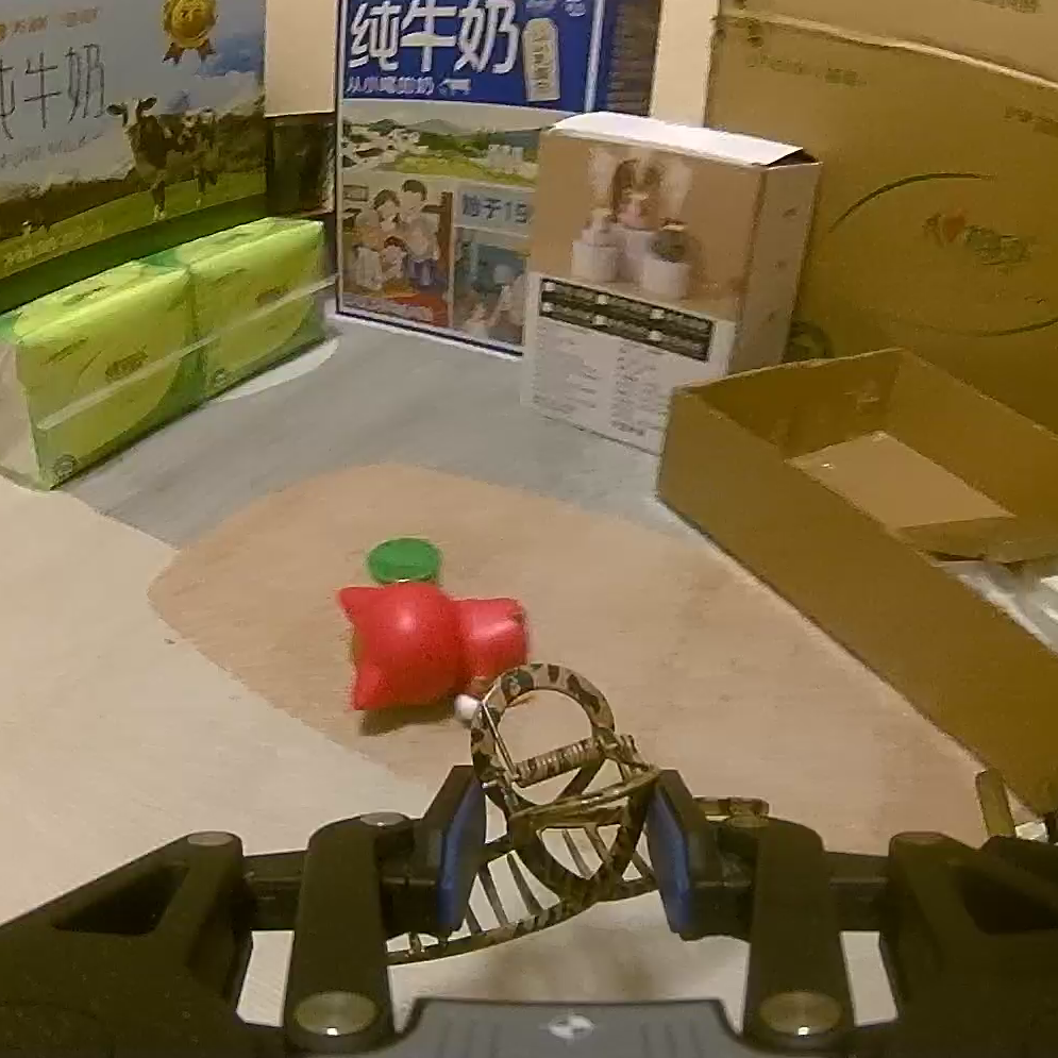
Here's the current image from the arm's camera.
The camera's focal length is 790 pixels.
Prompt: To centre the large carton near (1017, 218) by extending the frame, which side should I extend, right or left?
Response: Right

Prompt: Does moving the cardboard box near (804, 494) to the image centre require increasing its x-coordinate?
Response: No

